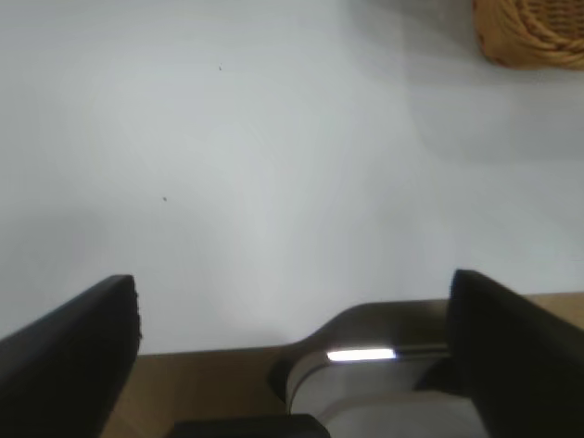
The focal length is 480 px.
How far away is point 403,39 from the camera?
1.042 ft

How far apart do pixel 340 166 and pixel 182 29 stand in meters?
0.13

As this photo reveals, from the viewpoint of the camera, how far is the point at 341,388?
287 millimetres

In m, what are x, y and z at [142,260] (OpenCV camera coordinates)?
(-0.088, 0.024, 0.284)

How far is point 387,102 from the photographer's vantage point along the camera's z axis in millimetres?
310

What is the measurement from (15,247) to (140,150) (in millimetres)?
89

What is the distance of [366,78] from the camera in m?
0.31

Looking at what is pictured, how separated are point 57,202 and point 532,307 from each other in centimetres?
26.4

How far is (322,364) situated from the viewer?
0.29 m

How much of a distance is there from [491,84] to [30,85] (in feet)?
0.96

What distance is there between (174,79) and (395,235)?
169 mm

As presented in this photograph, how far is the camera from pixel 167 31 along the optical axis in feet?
0.99

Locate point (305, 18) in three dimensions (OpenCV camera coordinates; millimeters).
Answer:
(9, -132, 312)

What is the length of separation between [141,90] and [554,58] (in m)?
0.23

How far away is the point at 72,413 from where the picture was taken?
92mm

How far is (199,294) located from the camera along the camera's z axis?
0.28 m

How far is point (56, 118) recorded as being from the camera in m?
0.29

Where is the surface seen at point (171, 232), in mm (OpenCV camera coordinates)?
(-72, 8, 287)
